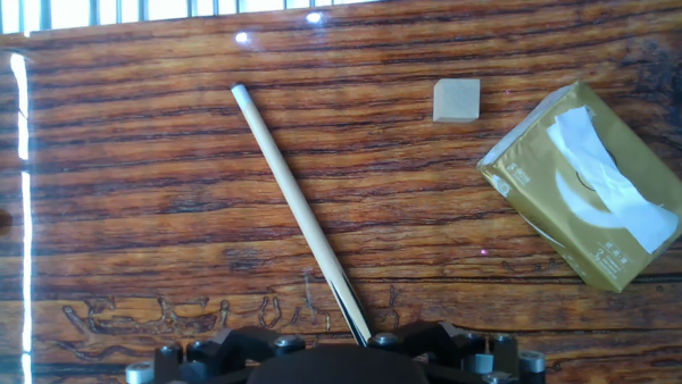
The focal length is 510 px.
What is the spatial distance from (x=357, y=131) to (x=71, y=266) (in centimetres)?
25.9

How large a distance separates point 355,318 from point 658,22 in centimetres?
35.0

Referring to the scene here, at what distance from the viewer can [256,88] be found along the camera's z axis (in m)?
0.42

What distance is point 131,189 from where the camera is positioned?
1.394 feet

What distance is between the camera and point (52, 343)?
425 millimetres

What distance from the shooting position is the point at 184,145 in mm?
425

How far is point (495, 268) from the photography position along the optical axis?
426 millimetres

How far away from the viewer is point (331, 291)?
42.7 centimetres

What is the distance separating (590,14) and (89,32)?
0.41 meters

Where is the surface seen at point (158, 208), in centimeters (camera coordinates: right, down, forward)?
(-15.0, 1.4, 42.5)

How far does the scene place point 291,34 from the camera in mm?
425

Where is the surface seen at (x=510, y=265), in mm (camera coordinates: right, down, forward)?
(141, 61, 426)

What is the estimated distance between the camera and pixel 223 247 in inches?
16.76

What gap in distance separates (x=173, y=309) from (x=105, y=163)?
133mm

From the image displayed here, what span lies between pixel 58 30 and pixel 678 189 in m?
0.49

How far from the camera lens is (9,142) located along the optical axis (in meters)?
0.42

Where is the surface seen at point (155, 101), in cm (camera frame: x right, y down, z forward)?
(-15.3, -7.4, 42.4)

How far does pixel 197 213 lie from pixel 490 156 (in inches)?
9.50
